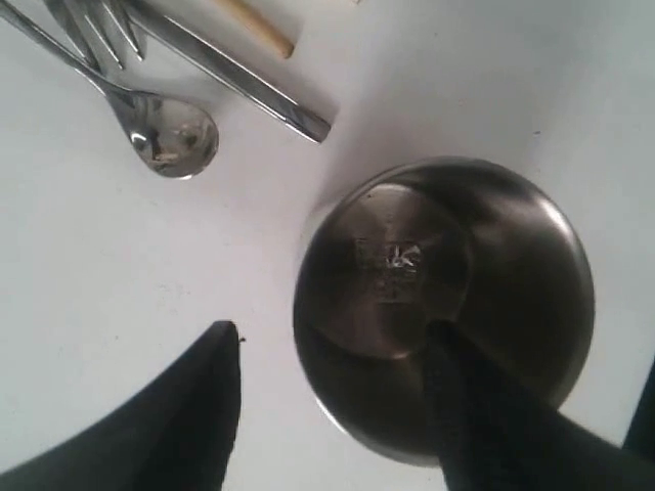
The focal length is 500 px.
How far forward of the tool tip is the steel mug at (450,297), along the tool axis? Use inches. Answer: ~3 inches
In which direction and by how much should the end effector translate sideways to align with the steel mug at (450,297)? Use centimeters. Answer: Right: 5 centimeters
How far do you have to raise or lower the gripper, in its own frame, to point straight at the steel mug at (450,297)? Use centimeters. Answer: Down: 3 centimeters
